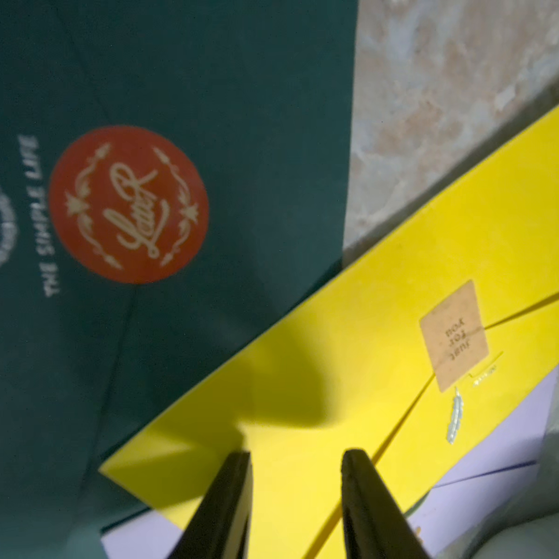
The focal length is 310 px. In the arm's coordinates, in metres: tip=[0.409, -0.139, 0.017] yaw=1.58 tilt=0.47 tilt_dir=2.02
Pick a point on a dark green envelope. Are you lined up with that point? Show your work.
Dark green envelope: at (125, 203)
Where the gripper would land: (282, 436)
Gap right in the image ≈ -0.036 m
Gap up in the image ≈ 0.072 m
Image right, in the arm's axes = (cos(yaw), sin(yaw)) = (cos(1.58), sin(1.58)) = (-0.009, 1.000)
Image up, in the arm's axes = (-sin(yaw), cos(yaw)) = (-1.000, -0.009)
Move = gap right × image right + gap up × image up = -0.036 × (-0.009, 1.000) + 0.072 × (-1.000, -0.009) = (-0.072, -0.037) m
Target = tip + move = (0.409, -0.139) + (-0.072, -0.037) = (0.337, -0.176) m
Distance to move = √((-0.072)² + (-0.037)²) = 0.081 m
Lined up (within 0.02 m)? 0.081 ≥ 0.02, so no
